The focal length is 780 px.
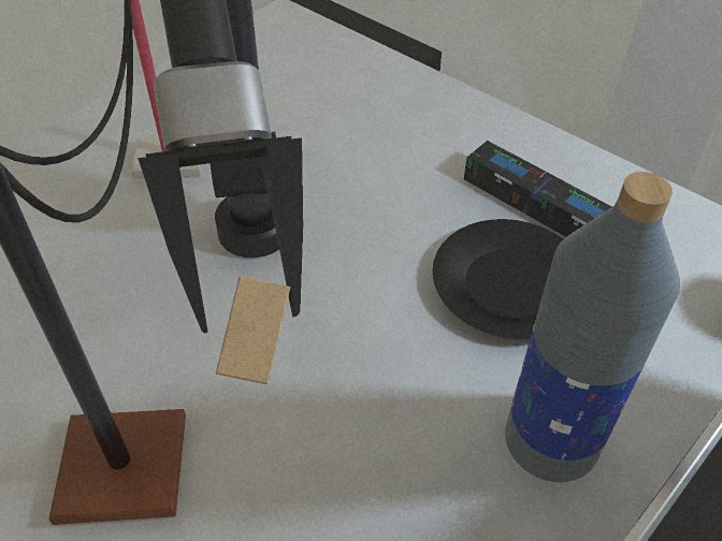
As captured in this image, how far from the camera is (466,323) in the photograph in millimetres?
778

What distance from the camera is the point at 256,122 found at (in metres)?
0.489

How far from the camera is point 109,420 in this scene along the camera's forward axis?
62.6cm

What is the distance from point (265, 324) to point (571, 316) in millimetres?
207

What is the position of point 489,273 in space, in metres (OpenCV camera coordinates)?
(0.138, 0.003, 0.839)

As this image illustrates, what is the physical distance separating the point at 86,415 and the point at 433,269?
1.228 ft

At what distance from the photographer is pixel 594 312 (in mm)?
512

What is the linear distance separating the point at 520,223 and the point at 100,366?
46.4 cm

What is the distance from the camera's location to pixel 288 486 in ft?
2.233

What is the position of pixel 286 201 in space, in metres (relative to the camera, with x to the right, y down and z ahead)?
(-0.046, -0.043, 0.490)

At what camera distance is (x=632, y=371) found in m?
0.562

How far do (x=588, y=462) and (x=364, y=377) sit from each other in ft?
0.724

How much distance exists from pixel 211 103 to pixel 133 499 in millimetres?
353

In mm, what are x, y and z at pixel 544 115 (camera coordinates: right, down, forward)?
(581, -492, 2459)

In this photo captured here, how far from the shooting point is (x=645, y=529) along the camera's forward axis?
1.442ft

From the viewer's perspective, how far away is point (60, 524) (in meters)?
0.657

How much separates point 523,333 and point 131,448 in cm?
38.0

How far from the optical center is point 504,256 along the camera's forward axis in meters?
0.856
